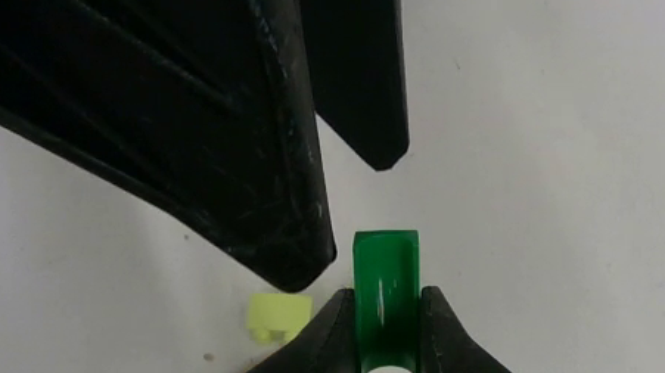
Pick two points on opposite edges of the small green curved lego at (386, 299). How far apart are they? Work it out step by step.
Actual size: about 3.4 cm
Endpoints: (385, 230), (387, 366)
Apparent size = sqrt((387 - 385)^2 + (366 - 230)^2) = 136 px
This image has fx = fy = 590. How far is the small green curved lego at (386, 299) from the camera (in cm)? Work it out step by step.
Distance = focal length * actual size / apparent size = 590 * 3.4 / 136 = 14.8 cm
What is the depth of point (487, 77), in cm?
41.4
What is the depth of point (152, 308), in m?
0.318
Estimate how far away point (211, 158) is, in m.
0.098
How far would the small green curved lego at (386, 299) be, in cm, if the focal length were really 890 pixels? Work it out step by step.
Distance = focal length * actual size / apparent size = 890 * 3.4 / 136 = 22.2 cm
